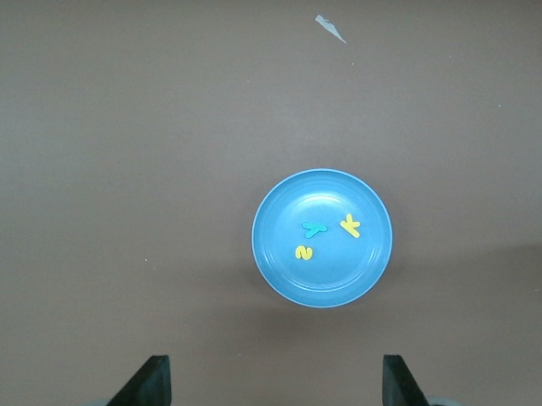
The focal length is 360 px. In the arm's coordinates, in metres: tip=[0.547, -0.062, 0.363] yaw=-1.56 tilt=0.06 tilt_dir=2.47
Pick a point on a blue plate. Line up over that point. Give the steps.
Blue plate: pixel (321, 228)
Going straight down, the gripper lands at: (302, 237)
Gap right in the picture ~ 0.027 m
Gap up in the picture ~ 0.013 m
Picture right, in the arm's axes = (cos(yaw), sin(yaw)) = (cos(-1.56), sin(-1.56)) = (0.011, -1.000)
Picture up, in the arm's axes = (-sin(yaw), cos(yaw)) = (1.000, 0.011)
Move = gap right * picture right + gap up * picture up = 0.027 * (0.011, -1.000) + 0.013 * (1.000, 0.011) = (0.013, -0.027) m
Target = tip + move = (0.547, -0.062) + (0.013, -0.027) = (0.560, -0.089) m
Length of the move = sqrt(0.013**2 + (-0.027)**2) = 0.030 m
Lined up to begin with (within 0.02 m)? 0.030 >= 0.02, so no
